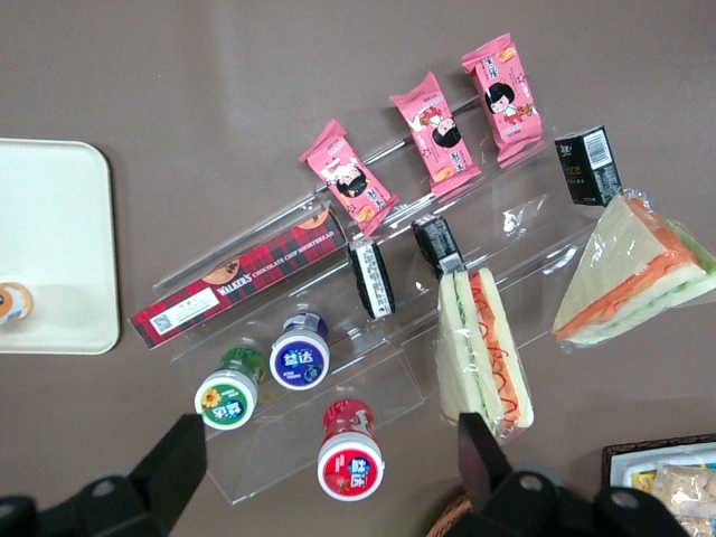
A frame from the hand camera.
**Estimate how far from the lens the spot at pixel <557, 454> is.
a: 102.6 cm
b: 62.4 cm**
b: 62.4 cm

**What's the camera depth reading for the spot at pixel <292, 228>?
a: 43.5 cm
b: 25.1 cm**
a: 43.5 cm

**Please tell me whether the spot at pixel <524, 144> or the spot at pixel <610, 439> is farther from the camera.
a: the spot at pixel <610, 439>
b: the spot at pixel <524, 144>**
a: the spot at pixel <610, 439>

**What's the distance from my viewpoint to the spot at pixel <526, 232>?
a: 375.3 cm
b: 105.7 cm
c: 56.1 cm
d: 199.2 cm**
c: 56.1 cm

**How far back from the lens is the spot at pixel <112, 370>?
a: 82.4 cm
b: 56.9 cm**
b: 56.9 cm

